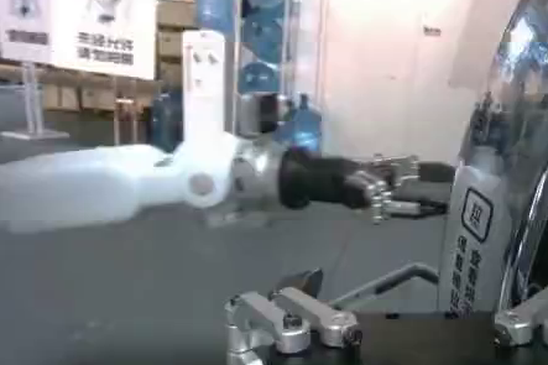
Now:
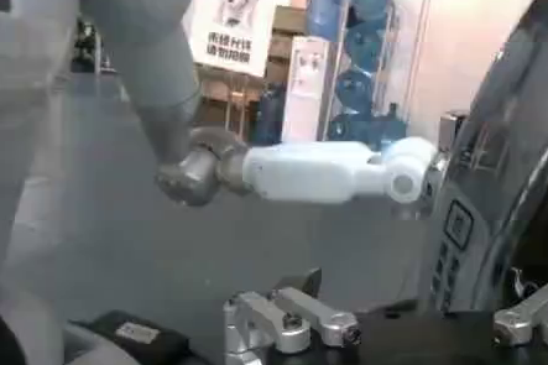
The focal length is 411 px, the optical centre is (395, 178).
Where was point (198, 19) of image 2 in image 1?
[61, 17]
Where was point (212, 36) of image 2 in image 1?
[82, 37]
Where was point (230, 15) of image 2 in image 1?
[101, 11]
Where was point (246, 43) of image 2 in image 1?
[127, 43]
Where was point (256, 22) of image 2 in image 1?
[135, 18]
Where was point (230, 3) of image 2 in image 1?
out of view
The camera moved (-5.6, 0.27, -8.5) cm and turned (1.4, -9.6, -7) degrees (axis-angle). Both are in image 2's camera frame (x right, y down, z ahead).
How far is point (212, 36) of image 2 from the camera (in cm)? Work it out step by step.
In image 1: (82, 37)
Lens distortion: too large to triangulate
Depth by eye ≈ 248.5 cm
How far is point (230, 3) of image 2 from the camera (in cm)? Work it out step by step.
In image 1: out of view, so can't triangulate
Depth by eye ≈ 244.4 cm
